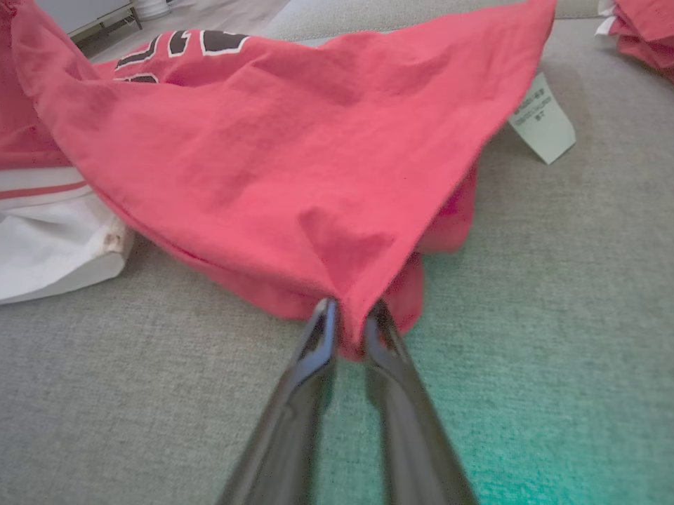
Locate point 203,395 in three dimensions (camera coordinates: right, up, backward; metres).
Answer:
(-0.042, -0.046, -0.108)

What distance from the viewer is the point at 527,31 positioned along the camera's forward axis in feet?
0.465

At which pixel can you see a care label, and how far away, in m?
(543, 122), 0.151 m

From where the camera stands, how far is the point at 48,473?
10.2cm

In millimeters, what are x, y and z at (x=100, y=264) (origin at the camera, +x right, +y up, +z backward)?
(-93, -5, -138)

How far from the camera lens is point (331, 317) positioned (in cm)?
9.3

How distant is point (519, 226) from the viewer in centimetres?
12.7

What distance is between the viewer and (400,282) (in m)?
0.112

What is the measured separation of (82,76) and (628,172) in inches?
10.17

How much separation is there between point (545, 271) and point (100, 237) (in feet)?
0.543

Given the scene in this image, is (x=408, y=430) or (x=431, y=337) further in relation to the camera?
(x=431, y=337)

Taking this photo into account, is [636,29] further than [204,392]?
Yes

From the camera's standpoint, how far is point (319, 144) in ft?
0.504

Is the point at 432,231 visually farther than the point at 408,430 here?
Yes

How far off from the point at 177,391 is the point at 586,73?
0.261m

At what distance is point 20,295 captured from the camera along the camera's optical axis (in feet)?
0.471

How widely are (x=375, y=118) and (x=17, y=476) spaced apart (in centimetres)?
18.4

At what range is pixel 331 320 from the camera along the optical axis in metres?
0.091
